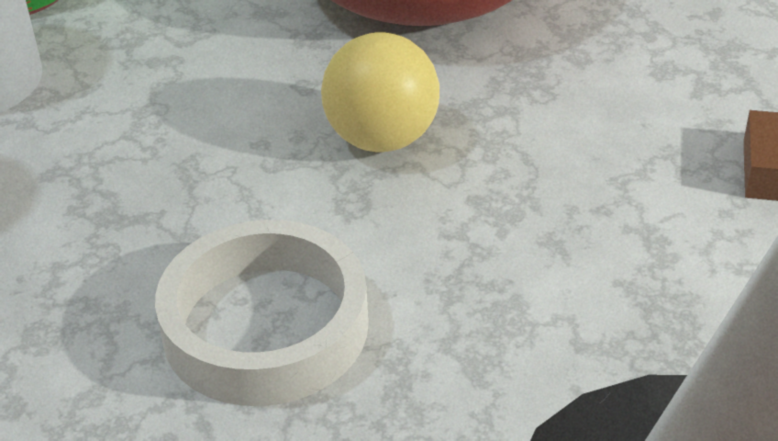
The span of the ball located at 380,92 from edge to edge is 6.1 centimeters.
The roll of tape located at 268,368 has a width of 9.2 centimeters.
Between the roll of tape located at 268,368 and the ball located at 380,92, the one closer to the camera is the roll of tape.
